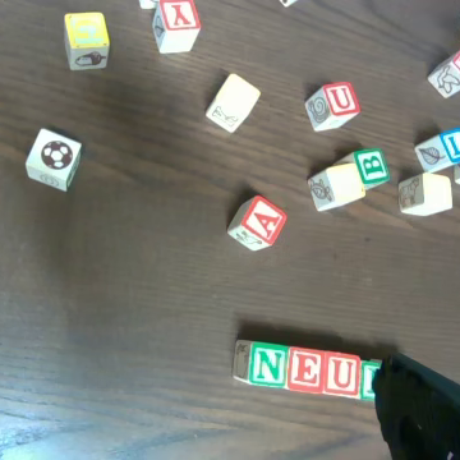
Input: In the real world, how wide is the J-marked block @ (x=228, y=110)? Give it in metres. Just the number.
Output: 0.029
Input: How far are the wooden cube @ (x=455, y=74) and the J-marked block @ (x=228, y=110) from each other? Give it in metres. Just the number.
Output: 0.254
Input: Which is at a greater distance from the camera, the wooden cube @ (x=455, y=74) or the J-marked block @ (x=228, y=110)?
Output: wooden cube
